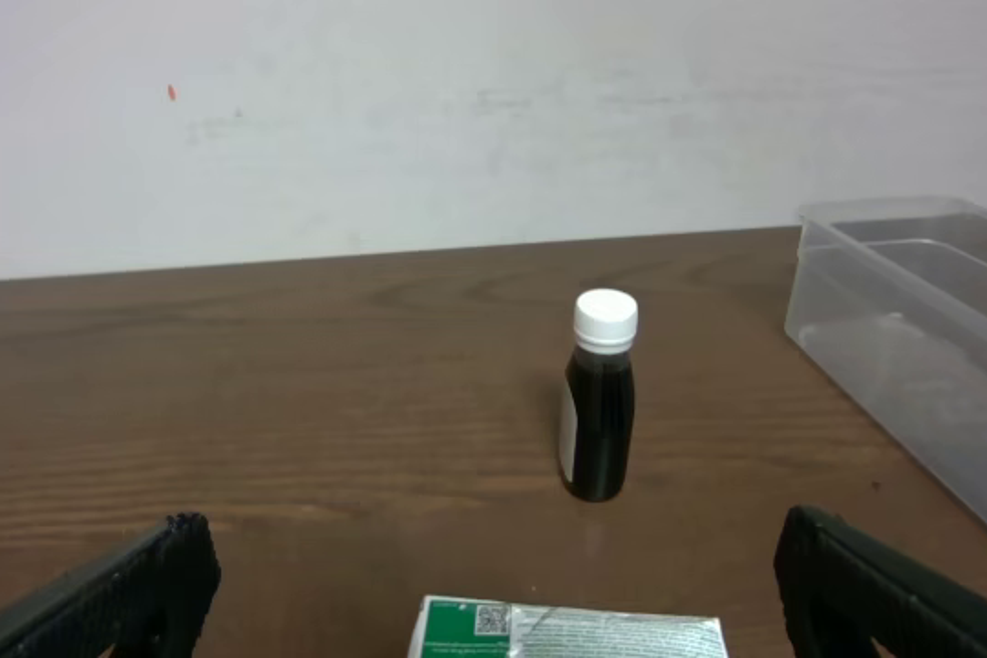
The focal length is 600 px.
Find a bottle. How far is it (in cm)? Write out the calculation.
Location: (600, 386)
Endpoints: (563, 391), (634, 397)
Apparent size = √((634 − 563)² + (397 − 391)²) = 71 px
Physical size ≈ 3.5 cm
Depth = focal length × physical size / apparent size = 600 × 3.5 / 71 = 29.6 cm
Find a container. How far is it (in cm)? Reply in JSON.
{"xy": [925, 298], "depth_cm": 31.2}
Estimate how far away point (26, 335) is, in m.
0.491
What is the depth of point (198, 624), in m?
0.092
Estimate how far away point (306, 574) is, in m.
0.288
